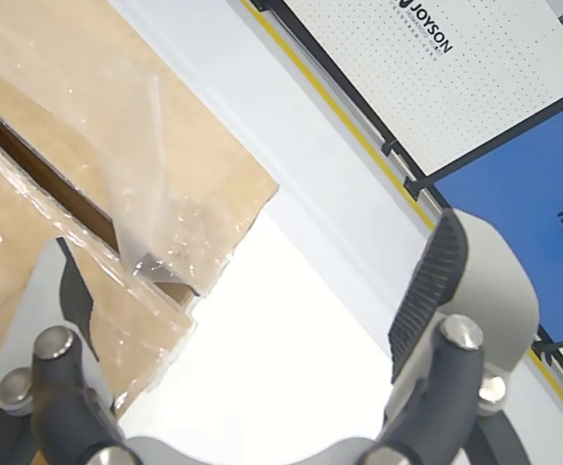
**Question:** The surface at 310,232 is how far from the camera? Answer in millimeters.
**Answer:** Looks like 1542 millimeters.

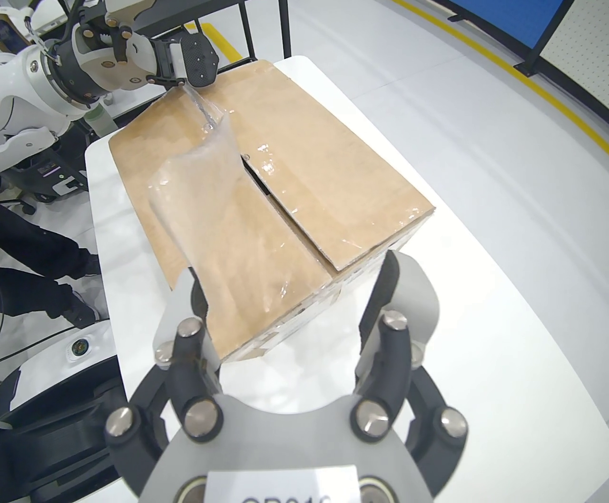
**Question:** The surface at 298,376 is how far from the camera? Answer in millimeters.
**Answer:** Looks like 316 millimeters.

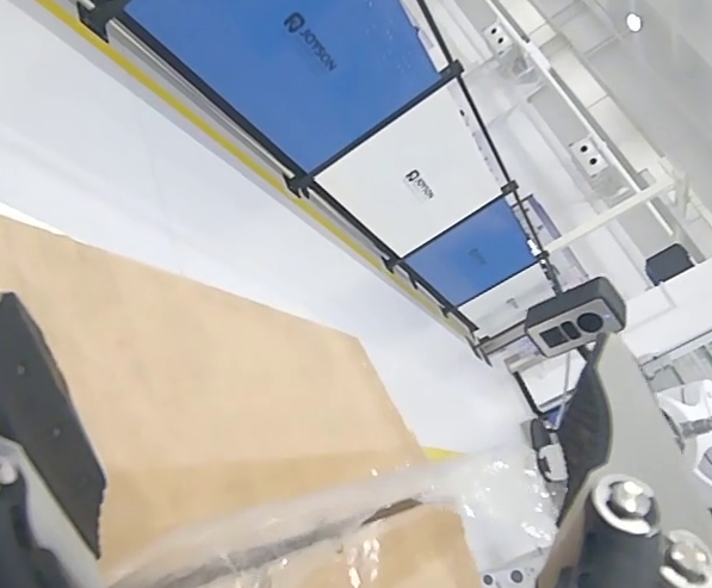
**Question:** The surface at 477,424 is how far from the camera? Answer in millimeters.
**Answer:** Looks like 4365 millimeters.

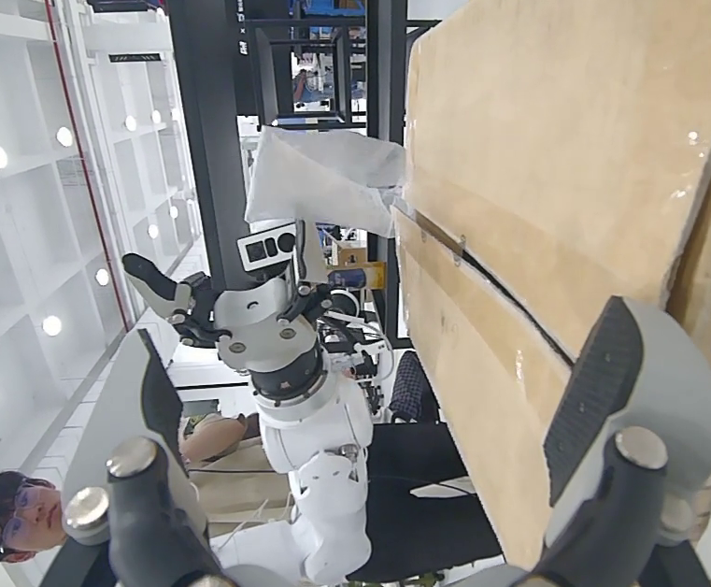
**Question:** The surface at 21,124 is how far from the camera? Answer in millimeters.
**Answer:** Looks like 4442 millimeters.

